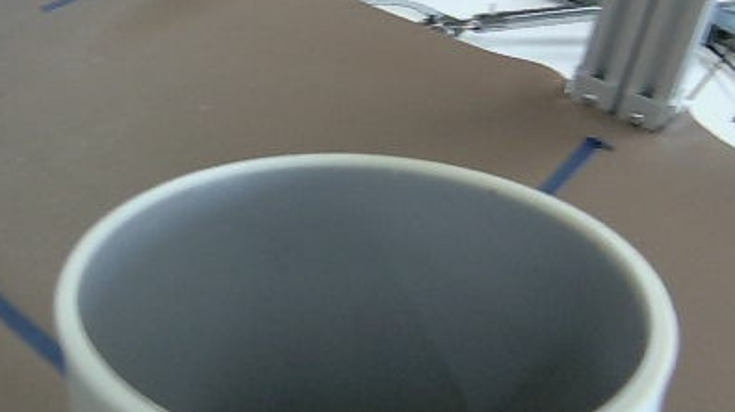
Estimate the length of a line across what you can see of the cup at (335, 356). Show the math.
Real size ≈ 8.1 cm
Edges: (67, 356), (674, 356)
Apparent size = 674 − 67 = 607 px
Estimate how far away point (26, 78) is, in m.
0.600
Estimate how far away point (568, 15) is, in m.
0.884
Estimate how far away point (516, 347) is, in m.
0.145
